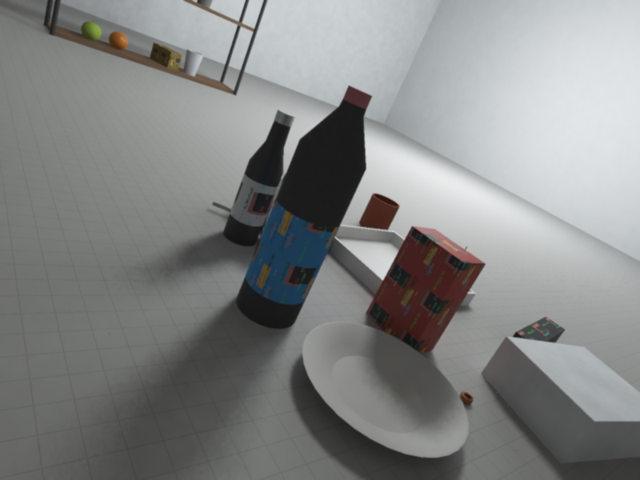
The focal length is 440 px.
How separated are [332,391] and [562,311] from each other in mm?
931

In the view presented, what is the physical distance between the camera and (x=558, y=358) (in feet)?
2.221

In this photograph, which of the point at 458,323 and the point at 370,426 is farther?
the point at 458,323

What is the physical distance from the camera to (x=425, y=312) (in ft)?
2.096

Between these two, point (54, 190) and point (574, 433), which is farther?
point (54, 190)

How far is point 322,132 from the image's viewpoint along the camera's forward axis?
1.650 ft

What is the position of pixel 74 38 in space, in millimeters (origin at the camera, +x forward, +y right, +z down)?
(1784, -986, -809)

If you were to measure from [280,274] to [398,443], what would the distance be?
23.0cm

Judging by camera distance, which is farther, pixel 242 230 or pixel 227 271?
pixel 242 230

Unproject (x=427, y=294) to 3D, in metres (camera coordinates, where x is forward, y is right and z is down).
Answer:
(0.638, 0.155, 0.079)

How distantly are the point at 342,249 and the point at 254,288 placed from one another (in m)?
0.335

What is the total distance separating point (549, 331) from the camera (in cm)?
88.7

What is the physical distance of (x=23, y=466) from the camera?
310mm

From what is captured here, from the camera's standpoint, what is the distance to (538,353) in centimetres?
66.2

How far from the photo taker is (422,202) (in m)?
1.735

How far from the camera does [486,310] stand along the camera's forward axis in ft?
3.148

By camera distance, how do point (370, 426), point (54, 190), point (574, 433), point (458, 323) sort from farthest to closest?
1. point (458, 323)
2. point (54, 190)
3. point (574, 433)
4. point (370, 426)

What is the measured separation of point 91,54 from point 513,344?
1.808 meters

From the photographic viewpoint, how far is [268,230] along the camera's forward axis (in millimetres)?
550

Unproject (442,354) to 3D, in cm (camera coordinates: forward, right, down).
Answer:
(70.1, 19.4, 18.1)

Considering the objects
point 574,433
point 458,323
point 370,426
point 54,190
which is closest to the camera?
point 370,426

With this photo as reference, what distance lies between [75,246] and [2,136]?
0.359m

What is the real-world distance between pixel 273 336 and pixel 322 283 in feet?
0.674
